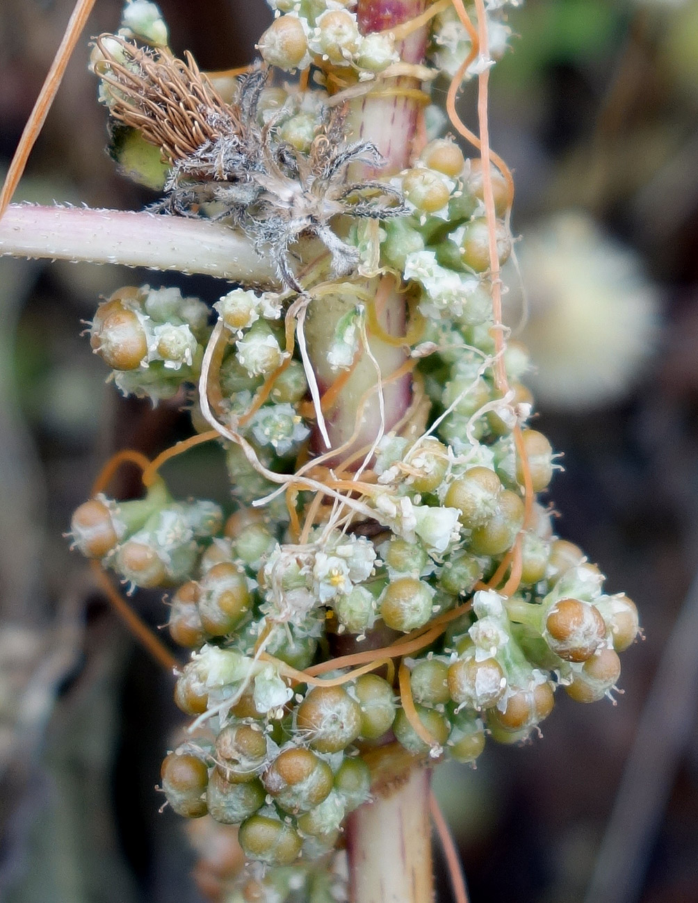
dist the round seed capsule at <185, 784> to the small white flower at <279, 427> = 2 centimeters.
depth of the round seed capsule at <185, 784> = 7 centimeters.
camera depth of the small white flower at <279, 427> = 7 centimeters.
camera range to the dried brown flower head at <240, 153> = 6 centimeters.
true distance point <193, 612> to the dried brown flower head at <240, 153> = 2 centimeters.
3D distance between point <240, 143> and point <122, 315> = 1 centimeter.
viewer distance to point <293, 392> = 7 centimeters.
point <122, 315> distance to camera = 6 centimeters.
